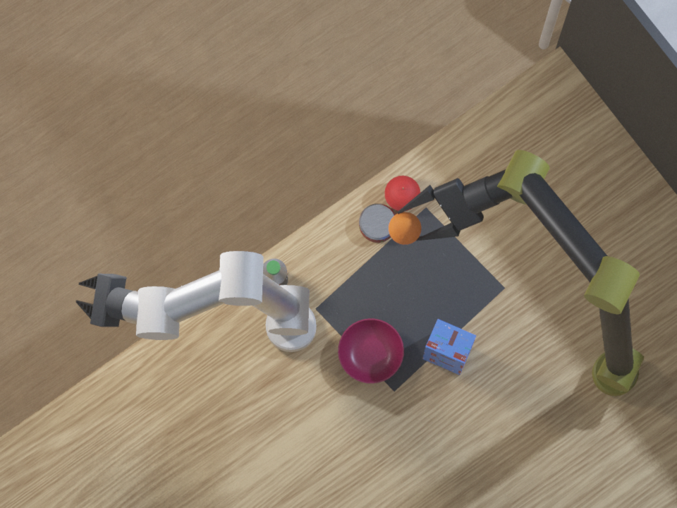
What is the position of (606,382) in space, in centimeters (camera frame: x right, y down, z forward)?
(58.5, 28.1, 419.8)

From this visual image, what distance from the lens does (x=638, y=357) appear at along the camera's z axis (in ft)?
13.646

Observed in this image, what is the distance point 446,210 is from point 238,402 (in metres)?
0.706

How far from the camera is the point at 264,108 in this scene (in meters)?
5.289

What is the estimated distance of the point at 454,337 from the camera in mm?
4141

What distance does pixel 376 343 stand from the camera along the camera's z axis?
4.289 metres

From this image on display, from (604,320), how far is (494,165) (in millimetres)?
723

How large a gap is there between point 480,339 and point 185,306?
789 millimetres

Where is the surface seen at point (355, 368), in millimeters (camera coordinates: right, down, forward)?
(37, 255, 4269)

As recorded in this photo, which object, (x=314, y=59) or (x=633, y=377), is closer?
(x=633, y=377)

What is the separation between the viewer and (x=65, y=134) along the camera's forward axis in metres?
5.273

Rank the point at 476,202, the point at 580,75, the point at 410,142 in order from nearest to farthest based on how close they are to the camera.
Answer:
the point at 476,202
the point at 580,75
the point at 410,142

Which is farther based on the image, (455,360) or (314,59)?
(314,59)

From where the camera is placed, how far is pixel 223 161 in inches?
206.87

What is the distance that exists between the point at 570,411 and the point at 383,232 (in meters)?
0.576

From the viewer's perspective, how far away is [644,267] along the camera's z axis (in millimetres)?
4331

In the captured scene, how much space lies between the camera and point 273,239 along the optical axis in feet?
17.076

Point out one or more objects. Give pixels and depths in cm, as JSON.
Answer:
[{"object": "bowl", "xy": [370, 351], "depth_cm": 428.5}, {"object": "can", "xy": [376, 222], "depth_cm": 432.0}]
